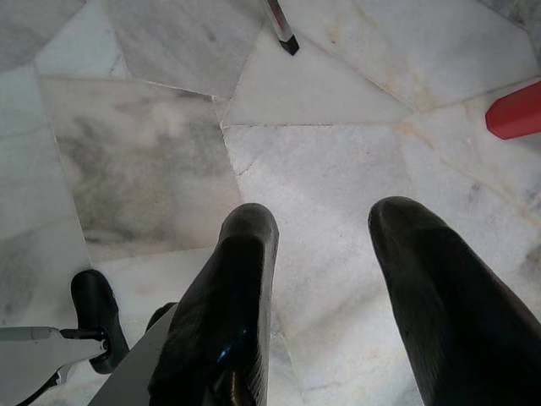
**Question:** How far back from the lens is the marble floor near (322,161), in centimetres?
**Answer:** Approximately 66.1 centimetres.

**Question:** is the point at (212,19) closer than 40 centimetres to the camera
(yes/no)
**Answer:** No.

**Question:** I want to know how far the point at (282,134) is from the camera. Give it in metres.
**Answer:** Looks like 0.659 metres.

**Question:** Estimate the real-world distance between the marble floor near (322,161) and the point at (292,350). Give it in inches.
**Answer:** The distance is about 14.4 inches.

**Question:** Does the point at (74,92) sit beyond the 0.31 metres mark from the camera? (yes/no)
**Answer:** Yes.

